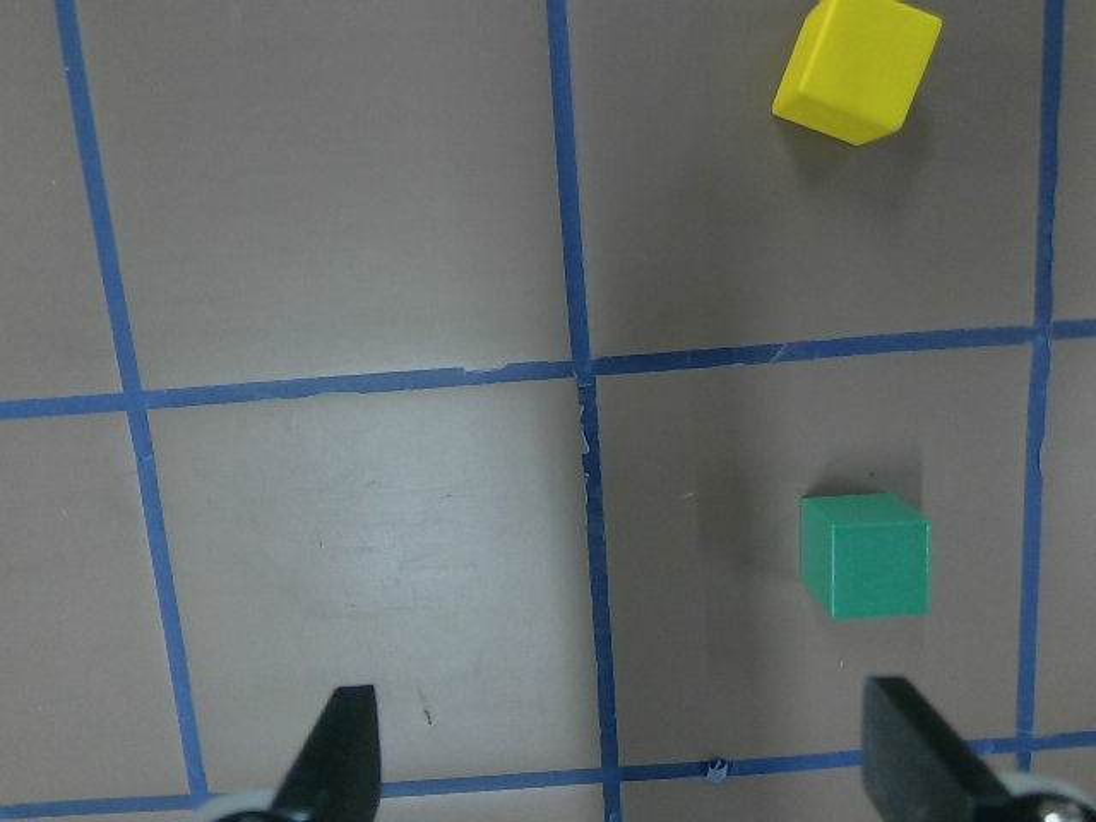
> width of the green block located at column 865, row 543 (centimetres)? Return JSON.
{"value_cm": 6.3}
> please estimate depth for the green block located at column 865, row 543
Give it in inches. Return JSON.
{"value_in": 15.1}
